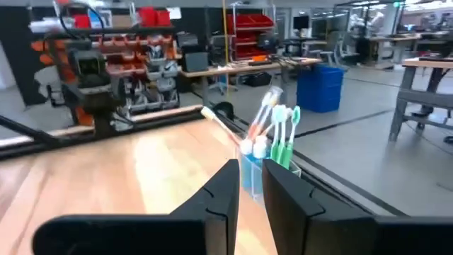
- the green-bristled toothbrush located at (287,156) separation from fingertips: 30 centimeters.
